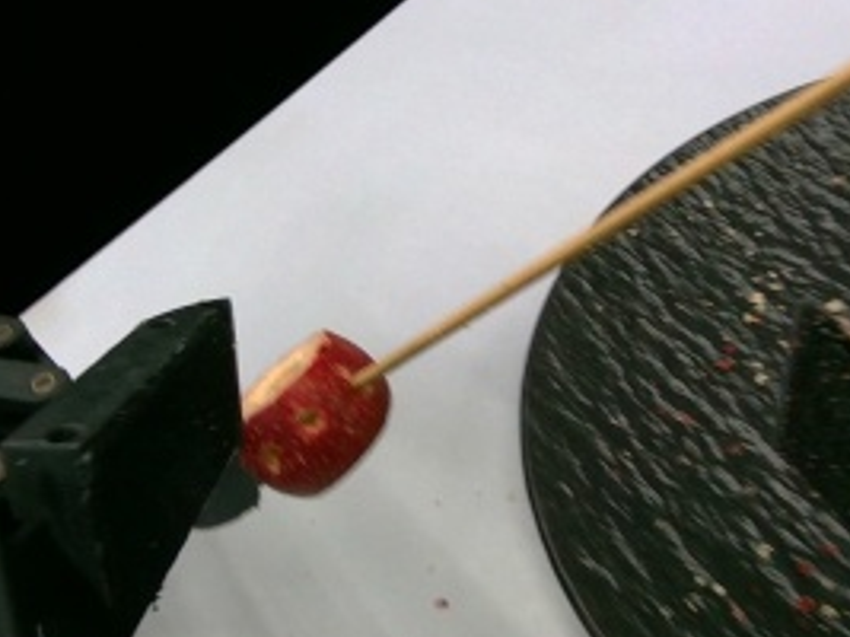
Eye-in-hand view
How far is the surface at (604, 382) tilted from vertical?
71 deg
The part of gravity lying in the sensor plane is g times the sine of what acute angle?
50 deg
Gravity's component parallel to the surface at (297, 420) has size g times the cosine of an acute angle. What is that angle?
43 deg
